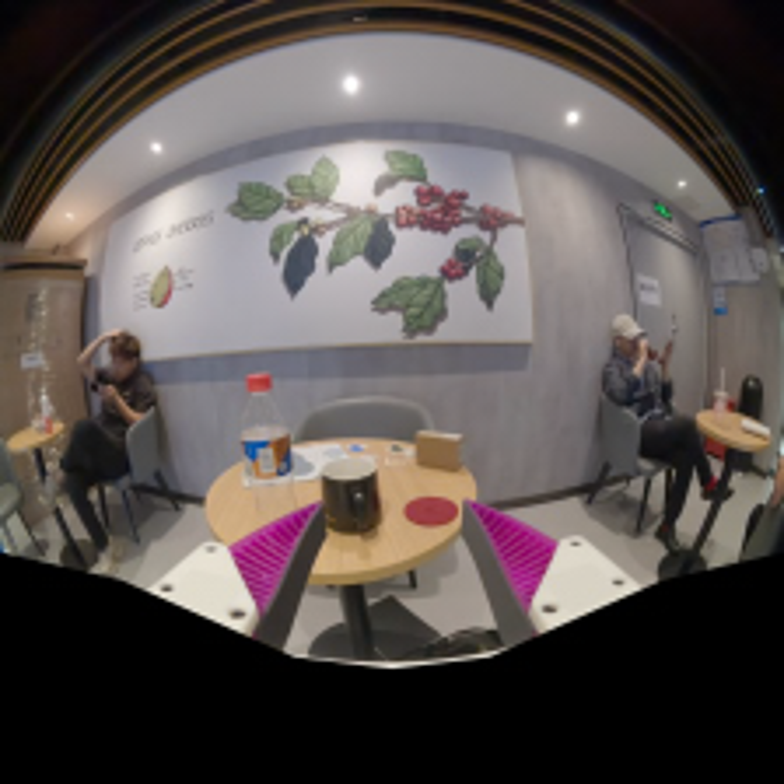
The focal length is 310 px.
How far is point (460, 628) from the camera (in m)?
0.89
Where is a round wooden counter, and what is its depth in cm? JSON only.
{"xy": [250, 509], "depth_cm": 46.2}
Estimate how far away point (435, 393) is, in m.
1.61
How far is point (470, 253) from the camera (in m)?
1.46
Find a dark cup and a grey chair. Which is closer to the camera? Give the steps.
Dark cup: at (351, 491), depth ≈ 41.8 cm
Grey chair: at (362, 421), depth ≈ 142.8 cm
Compare the depths: 41.8 < 142.8
Closer: dark cup
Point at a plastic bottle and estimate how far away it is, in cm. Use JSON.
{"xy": [267, 449], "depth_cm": 33.0}
